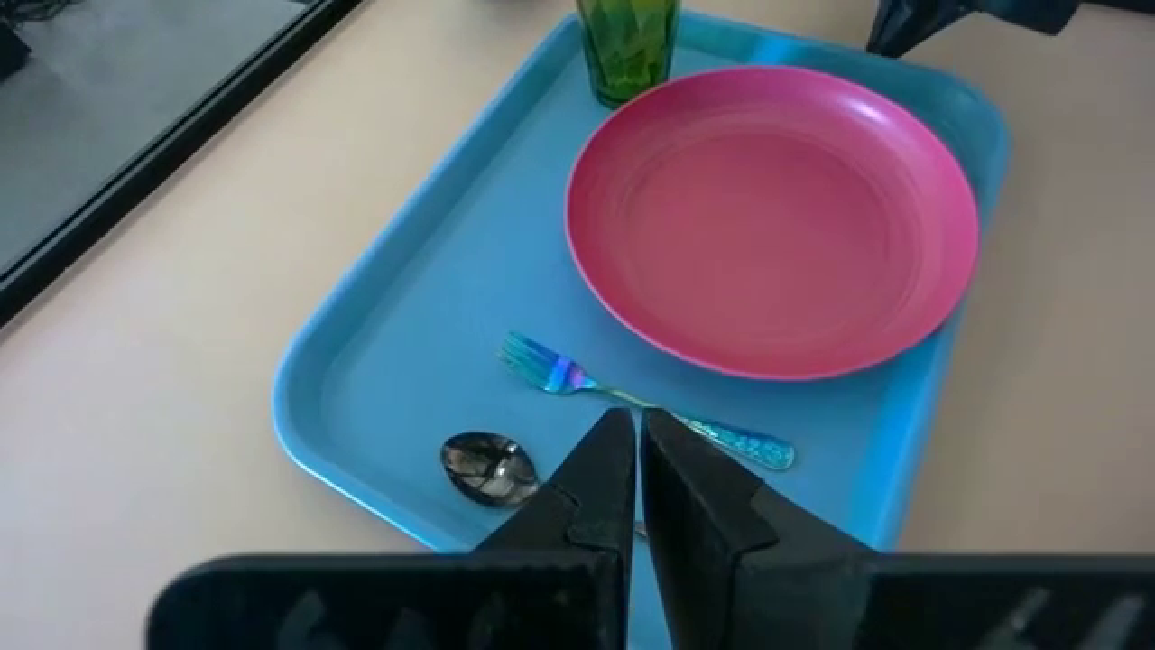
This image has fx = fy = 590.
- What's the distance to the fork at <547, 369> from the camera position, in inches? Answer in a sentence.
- From the viewpoint of this photo, the fork at <547, 369> is 14.1in away.
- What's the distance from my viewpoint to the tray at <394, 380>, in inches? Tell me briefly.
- The depth of the tray at <394, 380> is 14.5in.
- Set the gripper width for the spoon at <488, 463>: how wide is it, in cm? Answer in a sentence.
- The physical width of the spoon at <488, 463> comes out to 5.2cm.
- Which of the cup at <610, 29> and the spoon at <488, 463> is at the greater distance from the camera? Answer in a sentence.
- Seen from the camera, of the cup at <610, 29> and the spoon at <488, 463> the further one is the cup.
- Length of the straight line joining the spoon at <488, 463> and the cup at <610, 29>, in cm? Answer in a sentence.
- The cup at <610, 29> lies at a distance from the spoon at <488, 463> of about 30.0cm.
